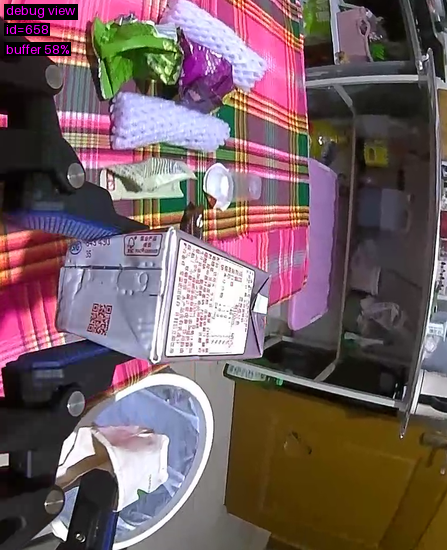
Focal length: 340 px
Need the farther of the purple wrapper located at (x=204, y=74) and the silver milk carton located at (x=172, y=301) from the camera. The purple wrapper
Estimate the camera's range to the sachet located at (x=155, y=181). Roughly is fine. 25 cm
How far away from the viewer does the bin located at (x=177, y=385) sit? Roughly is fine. 34 cm
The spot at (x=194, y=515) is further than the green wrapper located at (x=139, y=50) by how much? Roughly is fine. 105 cm
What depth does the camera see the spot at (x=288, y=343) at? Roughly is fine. 149 cm
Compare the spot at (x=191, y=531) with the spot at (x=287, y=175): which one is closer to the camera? The spot at (x=287, y=175)
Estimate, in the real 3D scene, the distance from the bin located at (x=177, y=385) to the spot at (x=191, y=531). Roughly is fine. 141 cm
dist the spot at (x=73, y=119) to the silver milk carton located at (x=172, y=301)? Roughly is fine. 17 cm
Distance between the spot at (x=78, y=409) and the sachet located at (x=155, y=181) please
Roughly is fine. 20 cm
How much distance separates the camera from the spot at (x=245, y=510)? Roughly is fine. 138 cm
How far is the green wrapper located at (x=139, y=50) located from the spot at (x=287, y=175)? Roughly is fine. 30 cm
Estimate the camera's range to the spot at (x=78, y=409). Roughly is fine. 8 cm
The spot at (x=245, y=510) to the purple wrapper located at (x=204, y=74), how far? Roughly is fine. 176 cm
